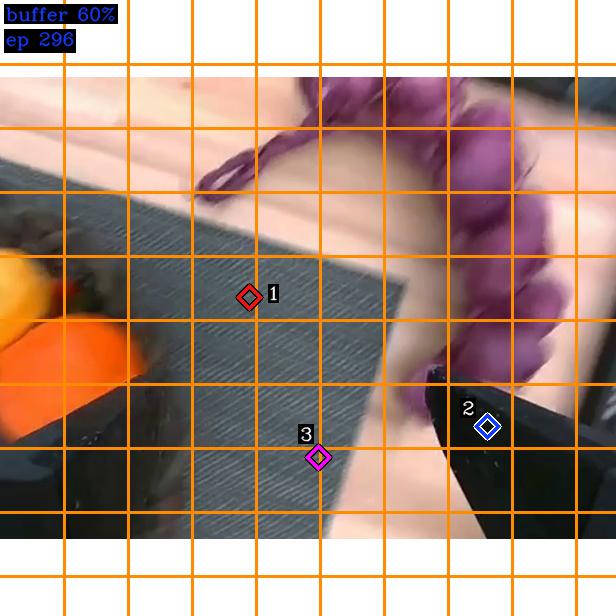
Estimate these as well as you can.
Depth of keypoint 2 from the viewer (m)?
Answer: 0.088 m.
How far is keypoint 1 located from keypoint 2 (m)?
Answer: 0.241 m.
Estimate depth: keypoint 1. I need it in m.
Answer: 0.312 m.
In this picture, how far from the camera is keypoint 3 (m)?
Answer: 0.316 m.
